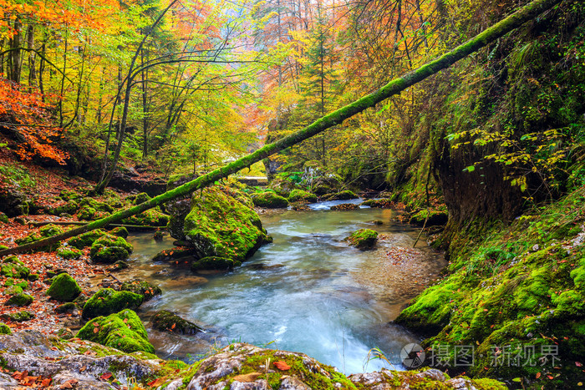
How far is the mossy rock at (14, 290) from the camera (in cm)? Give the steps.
Edges: (4, 292), (22, 288)
Physical size ≈ 34.4 cm
Apparent size = √((22 − 4)² + (292 − 288)²) = 18 px
Focal length ≈ 270 px
Distance = focal length × physical size / apparent size = 270 × 34.4 / 18 = 516.0 cm
